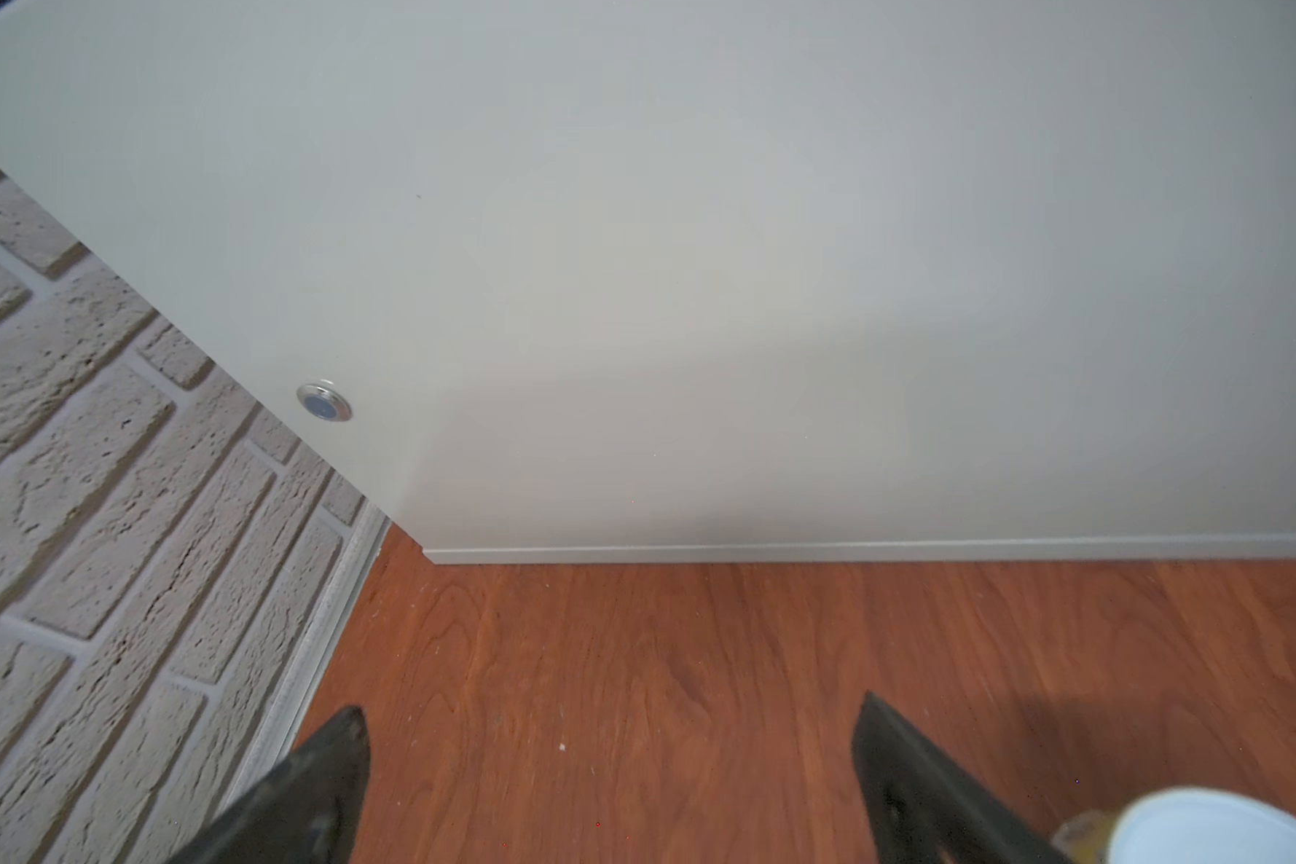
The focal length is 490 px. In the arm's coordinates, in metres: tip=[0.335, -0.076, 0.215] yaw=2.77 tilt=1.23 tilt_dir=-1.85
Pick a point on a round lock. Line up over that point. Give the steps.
Round lock: at (317, 395)
Going straight down, the gripper lands at: (721, 854)
Error right in the image ~ -0.162 m
Error up in the image ~ 0.168 m
Image right, in the arm's axes = (cos(yaw), sin(yaw)) = (cos(2.77), sin(2.77)) = (-0.932, 0.363)
Image up, in the arm's axes = (-sin(yaw), cos(yaw)) = (-0.363, -0.932)
Move = error right * image right + error up * image up = -0.162 * (-0.932, 0.363) + 0.168 * (-0.363, -0.932) = (0.090, -0.215) m
Goal = tip + move = (0.335, -0.076) + (0.090, -0.215) = (0.425, -0.291) m
Length of the move = sqrt(0.090**2 + (-0.215)**2) = 0.233 m
Lined up already (within 0.02 m)? 0.233 >= 0.02, so no
